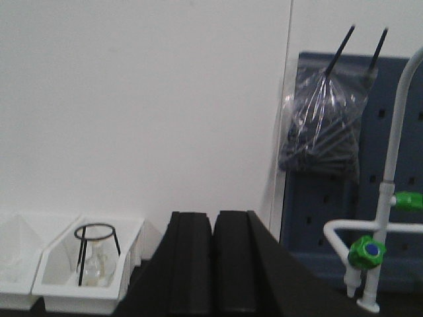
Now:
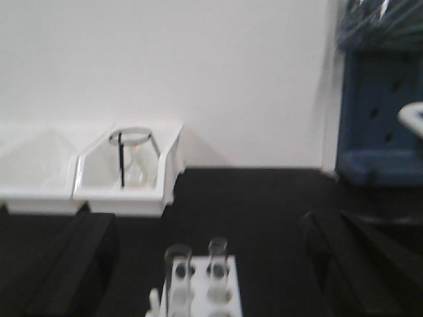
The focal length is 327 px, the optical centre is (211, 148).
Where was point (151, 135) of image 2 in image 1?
[114, 232]
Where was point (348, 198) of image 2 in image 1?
hidden
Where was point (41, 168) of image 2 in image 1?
[0, 256]
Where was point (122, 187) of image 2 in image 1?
[80, 283]
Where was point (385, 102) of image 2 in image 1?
[318, 212]
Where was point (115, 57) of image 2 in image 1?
[89, 155]
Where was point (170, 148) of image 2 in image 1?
[130, 245]
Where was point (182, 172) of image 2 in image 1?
[138, 264]
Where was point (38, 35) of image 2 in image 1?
[20, 132]
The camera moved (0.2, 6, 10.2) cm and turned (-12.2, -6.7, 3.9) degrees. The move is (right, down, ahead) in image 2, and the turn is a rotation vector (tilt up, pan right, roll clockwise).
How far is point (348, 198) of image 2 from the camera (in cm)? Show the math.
Same point in image 1: hidden, so can't triangulate
Depth: about 62.8 cm
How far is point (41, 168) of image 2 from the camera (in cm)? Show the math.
Same point in image 1: (0, 256)
Lens distortion: small
Without the rotation = (0, 256) rotated by (12.2, 6.7, -3.9) degrees = (63, 190)
Disparity in x = 63 - 41 = 22 px
Pixels from centre = 63 - 211 = -148 px
Depth = (focal length * move right - pixels from centre * move ahead) / disparity = (327 * 0.2 - (-148) * 10.2) / 22 = (65.4 - (-1509.6)) / 22 = 1575 / 22 = 71.6 cm
